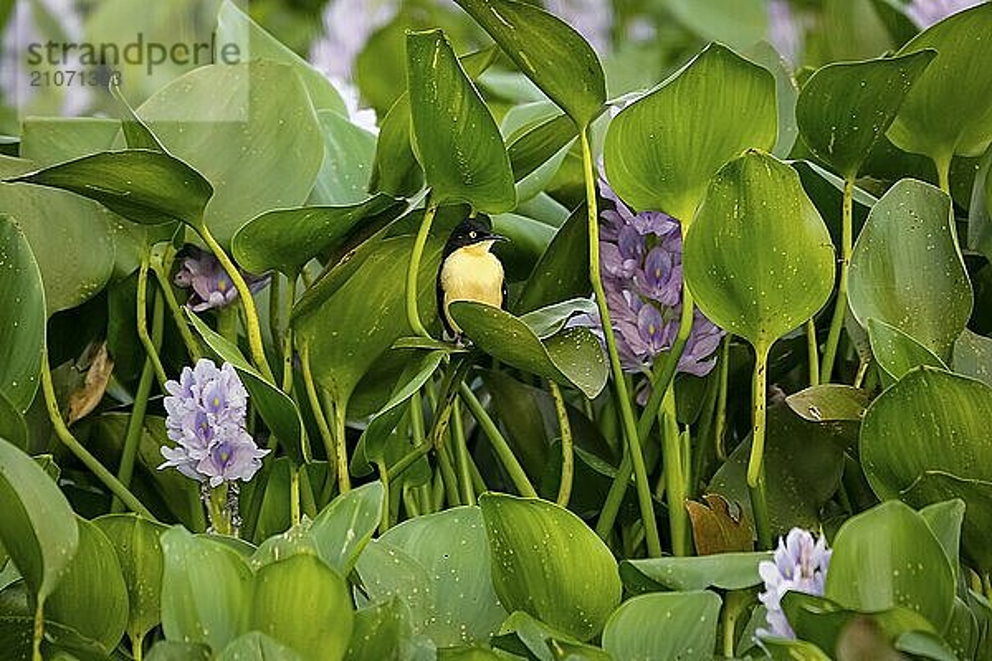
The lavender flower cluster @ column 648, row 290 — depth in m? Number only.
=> 1.89
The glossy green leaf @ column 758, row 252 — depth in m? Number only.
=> 1.72
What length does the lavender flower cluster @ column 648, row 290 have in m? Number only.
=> 0.16
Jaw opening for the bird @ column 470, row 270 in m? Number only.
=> 0.05
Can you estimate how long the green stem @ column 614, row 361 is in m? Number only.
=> 0.32
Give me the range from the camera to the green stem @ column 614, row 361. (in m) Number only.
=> 1.80
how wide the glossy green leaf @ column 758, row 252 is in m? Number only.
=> 0.10
